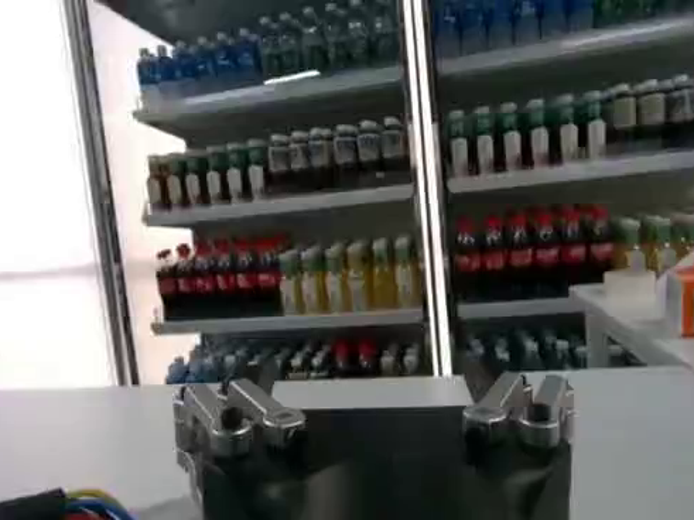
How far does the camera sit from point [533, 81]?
1.45 meters
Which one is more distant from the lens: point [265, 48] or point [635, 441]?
point [265, 48]
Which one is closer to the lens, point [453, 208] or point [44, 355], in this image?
point [453, 208]
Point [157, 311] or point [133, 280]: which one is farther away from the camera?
point [133, 280]
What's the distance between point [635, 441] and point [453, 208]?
1.21 meters
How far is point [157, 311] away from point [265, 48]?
0.92 meters
